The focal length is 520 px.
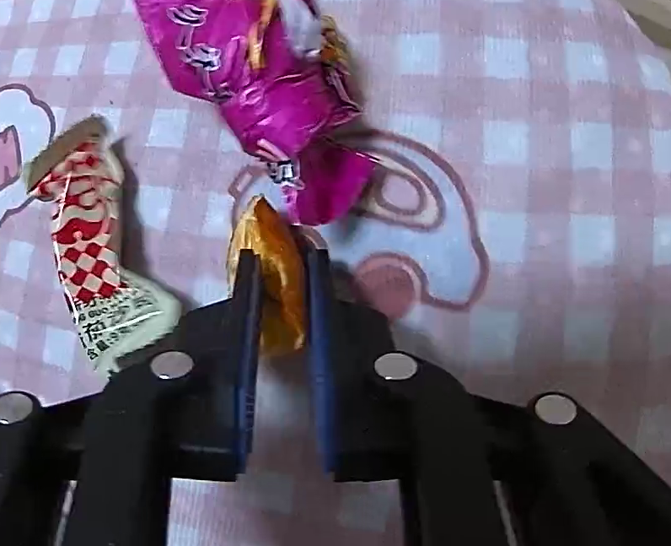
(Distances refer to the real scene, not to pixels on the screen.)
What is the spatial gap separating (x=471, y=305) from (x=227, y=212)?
0.069 meters

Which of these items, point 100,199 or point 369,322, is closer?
point 369,322

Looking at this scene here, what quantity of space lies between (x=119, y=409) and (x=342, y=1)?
126mm

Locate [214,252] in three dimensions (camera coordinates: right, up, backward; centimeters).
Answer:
(-3.2, 0.5, -13.8)

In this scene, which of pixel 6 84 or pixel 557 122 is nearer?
pixel 557 122

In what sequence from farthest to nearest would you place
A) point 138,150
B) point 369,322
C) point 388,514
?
1. point 138,150
2. point 388,514
3. point 369,322

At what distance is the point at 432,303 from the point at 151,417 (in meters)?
0.076

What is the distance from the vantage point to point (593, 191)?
122 millimetres

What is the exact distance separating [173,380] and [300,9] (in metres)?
0.087

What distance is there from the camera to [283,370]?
0.435 ft

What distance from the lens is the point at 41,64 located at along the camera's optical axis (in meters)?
0.157

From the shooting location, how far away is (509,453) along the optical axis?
7.8cm

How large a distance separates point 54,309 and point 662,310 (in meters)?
0.172

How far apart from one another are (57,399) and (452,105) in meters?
0.144

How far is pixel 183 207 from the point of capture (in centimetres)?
14.1

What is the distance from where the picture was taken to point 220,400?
82 millimetres

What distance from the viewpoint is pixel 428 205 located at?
0.129m

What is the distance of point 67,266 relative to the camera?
128 millimetres

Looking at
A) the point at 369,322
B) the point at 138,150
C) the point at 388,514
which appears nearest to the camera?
the point at 369,322

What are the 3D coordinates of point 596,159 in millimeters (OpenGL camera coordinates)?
(69, 25, -122)

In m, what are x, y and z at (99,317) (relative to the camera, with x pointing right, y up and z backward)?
(-0.061, -0.014, -0.127)

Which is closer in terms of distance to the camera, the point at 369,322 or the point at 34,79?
the point at 369,322

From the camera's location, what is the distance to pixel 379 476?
7.9 cm
